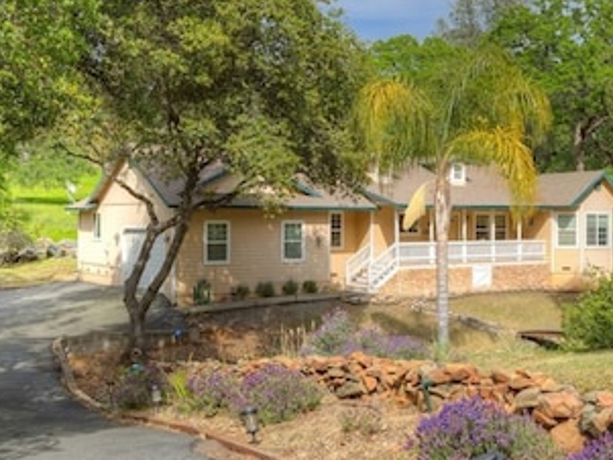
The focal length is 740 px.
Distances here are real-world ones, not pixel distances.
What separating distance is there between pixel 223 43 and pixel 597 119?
105 ft

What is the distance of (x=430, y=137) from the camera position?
15046 millimetres

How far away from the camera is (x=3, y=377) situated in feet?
56.6

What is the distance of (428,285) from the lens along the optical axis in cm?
2727

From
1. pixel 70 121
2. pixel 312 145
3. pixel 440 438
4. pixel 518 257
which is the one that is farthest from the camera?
pixel 518 257

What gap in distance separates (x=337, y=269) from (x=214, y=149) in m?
12.9

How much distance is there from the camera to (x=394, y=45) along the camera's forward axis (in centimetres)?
4764

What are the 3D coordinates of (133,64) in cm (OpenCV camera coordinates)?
(-321, -311, 1418)

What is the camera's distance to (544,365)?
384 inches

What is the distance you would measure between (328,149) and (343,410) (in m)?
8.63

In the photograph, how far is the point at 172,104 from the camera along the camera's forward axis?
53.9ft

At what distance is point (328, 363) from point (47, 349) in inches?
465

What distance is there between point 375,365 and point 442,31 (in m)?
48.1

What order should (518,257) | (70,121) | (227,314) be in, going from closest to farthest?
(70,121) < (227,314) < (518,257)

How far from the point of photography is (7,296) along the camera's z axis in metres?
30.4

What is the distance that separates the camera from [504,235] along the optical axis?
31.9 metres

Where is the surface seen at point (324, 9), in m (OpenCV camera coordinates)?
(0.43, -4.86, 16.31)

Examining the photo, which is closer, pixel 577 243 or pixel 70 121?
pixel 70 121

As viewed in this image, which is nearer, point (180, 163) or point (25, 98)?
point (25, 98)

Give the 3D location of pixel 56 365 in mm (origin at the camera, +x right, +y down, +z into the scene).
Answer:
(-6097, 3330, 18550)

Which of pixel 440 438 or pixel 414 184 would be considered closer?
pixel 440 438

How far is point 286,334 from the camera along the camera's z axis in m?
17.8

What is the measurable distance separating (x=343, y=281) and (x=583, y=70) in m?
20.2
